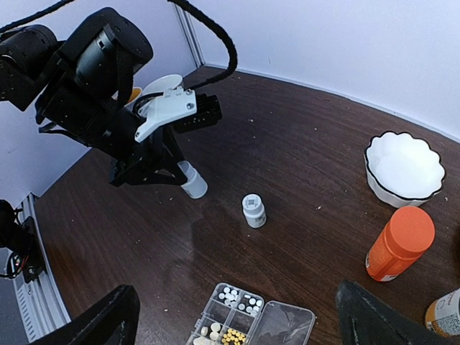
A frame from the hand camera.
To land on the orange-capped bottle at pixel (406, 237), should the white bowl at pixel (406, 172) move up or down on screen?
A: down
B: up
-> A
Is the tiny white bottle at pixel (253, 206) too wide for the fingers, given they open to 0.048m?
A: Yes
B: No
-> B
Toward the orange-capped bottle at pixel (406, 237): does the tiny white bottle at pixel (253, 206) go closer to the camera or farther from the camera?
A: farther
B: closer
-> B
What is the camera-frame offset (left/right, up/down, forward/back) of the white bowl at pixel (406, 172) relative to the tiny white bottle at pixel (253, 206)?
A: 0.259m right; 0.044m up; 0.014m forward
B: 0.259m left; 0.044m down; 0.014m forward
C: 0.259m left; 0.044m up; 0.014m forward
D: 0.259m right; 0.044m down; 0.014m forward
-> A
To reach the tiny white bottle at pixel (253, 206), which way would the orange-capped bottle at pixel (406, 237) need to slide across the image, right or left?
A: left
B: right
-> A
